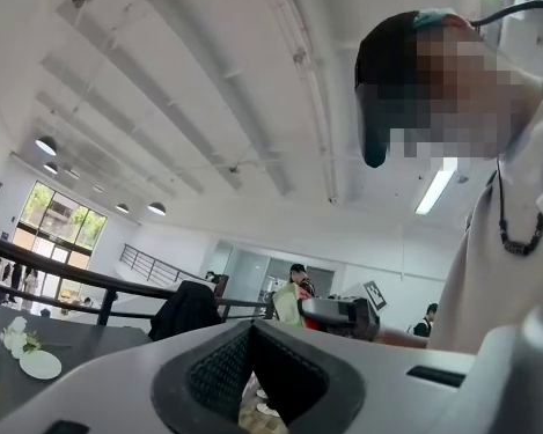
Operator: I'd like the distance from the camera to the surface at [376, 186]. Tell me briefly.
Robot: The estimated depth of the surface at [376, 186] from the camera is 2.92 m.
Operator: Looking at this photo, what's the depth of the surface at [204, 347]? Tell me briefly.
Robot: The surface at [204, 347] appears at a camera distance of 0.06 m.
Operator: Find the distance between the surface at [218, 204] and the camera. Tell me briefly.
Robot: In this image, the depth of the surface at [218, 204] is roughly 5.05 m.
